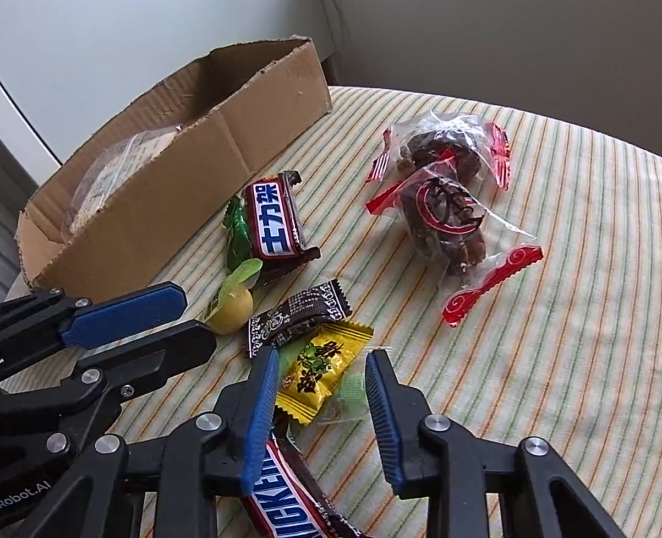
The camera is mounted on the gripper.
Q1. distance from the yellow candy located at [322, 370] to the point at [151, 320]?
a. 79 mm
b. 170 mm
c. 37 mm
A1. a

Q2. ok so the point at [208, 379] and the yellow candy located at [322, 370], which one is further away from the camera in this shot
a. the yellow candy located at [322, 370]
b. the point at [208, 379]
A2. b

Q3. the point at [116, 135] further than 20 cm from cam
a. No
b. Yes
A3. b

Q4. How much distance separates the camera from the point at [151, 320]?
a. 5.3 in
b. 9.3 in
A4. a

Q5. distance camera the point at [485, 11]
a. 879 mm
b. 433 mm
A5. b

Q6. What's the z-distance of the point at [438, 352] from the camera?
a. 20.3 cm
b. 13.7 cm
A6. b

